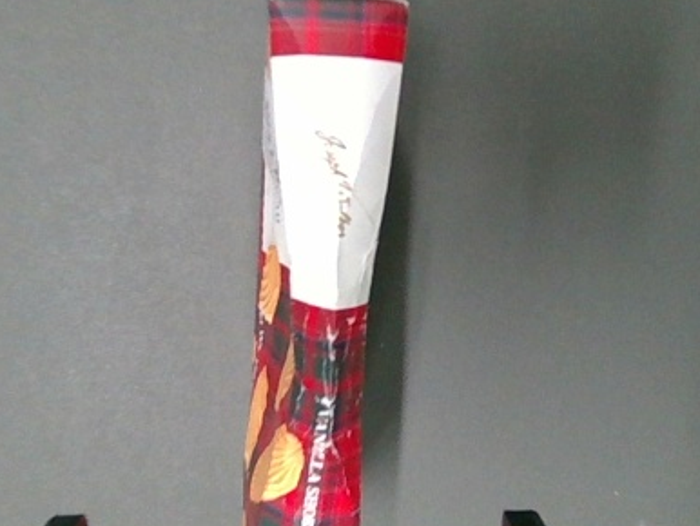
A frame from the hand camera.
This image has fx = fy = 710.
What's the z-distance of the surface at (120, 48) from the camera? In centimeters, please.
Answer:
29.4
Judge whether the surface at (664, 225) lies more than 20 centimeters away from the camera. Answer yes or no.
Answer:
Yes
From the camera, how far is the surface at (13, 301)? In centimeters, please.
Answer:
30.8
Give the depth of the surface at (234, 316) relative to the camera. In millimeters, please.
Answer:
317
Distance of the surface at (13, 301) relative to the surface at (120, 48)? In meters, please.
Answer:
0.120
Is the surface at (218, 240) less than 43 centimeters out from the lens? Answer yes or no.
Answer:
Yes
